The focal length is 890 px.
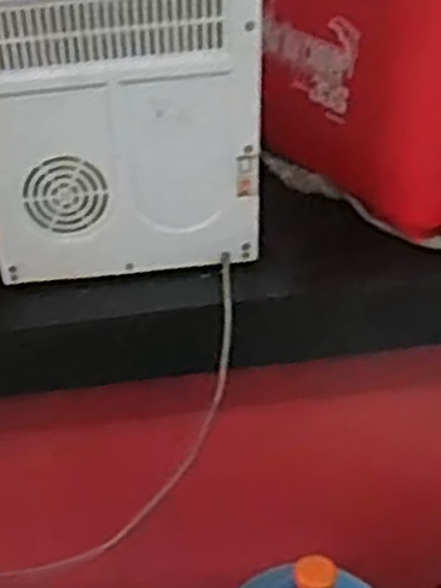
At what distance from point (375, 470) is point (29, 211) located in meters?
0.663

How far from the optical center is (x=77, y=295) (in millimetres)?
1195

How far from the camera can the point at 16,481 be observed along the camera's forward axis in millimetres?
1291

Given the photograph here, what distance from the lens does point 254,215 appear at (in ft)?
3.575

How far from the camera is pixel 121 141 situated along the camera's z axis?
102.2cm

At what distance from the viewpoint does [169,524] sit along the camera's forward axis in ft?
4.430

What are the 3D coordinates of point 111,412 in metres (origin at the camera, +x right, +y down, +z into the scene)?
(-0.161, 0.176, 1.304)

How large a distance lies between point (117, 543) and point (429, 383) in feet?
1.712

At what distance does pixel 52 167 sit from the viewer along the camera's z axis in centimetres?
102.3

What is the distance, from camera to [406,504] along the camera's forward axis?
1.361 metres

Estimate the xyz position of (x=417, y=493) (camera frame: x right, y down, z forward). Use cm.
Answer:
(29.0, 29.9, 135.7)

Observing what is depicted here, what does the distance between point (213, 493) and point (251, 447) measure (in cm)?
9.3

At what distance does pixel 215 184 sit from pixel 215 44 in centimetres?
16.1

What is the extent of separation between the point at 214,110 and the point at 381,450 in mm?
606

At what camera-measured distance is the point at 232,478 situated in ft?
4.462

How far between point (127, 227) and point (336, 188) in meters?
0.325

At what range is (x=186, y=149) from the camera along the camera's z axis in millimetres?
1036

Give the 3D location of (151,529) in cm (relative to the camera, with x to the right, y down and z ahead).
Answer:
(-10.5, 36.4, 135.0)
